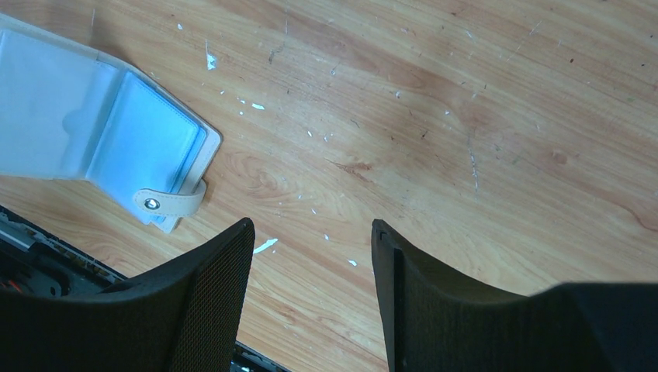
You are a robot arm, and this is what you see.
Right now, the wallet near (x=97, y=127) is 8 inches from the gripper tips.
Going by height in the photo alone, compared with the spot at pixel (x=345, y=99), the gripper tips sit lower.
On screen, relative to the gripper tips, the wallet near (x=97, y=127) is higher.
